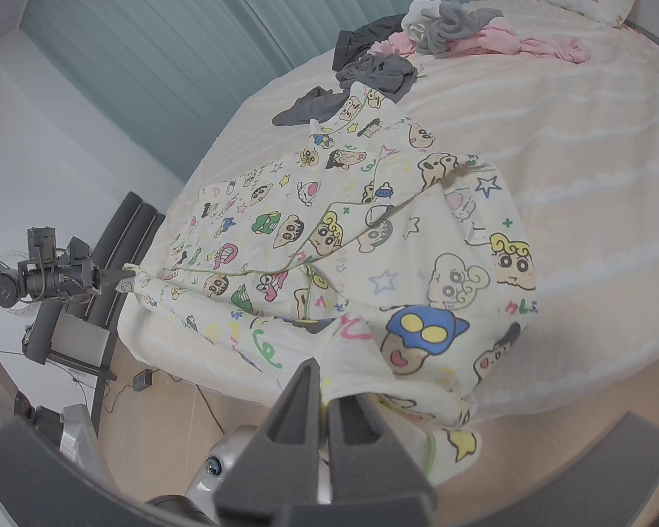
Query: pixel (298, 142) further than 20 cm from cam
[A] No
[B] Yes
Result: B
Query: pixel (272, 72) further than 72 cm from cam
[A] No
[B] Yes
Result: B
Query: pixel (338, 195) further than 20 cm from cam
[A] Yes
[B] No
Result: A
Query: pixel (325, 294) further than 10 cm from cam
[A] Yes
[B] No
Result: A
